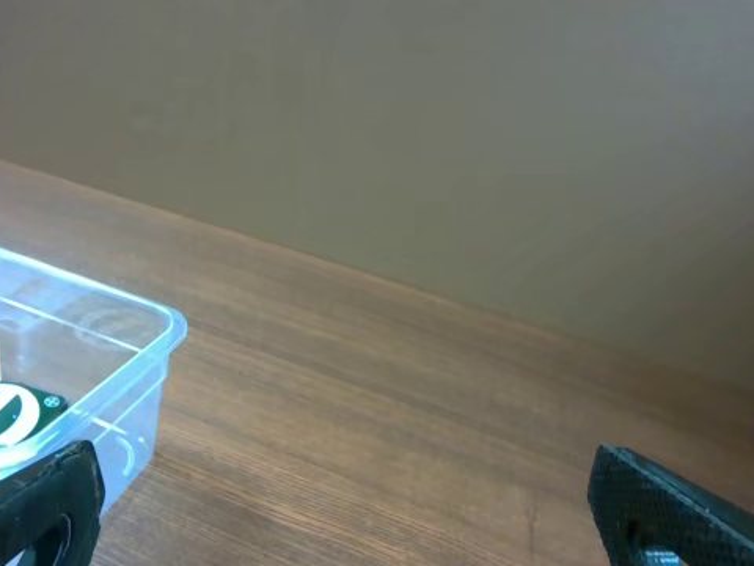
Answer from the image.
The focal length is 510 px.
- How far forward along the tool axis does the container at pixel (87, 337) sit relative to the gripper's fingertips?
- 20.7 cm.
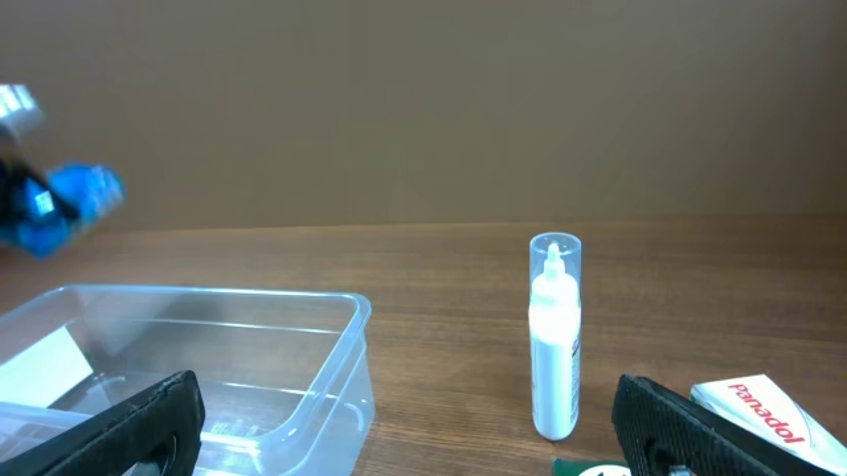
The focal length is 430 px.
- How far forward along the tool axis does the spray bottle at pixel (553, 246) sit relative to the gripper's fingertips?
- 15.3 cm.
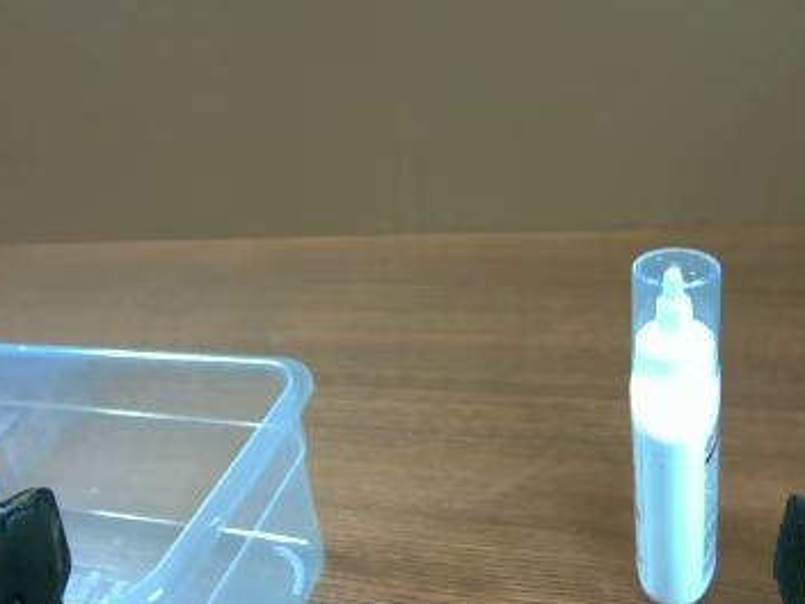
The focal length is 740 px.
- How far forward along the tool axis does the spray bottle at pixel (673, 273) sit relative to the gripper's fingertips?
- 15.3 cm.
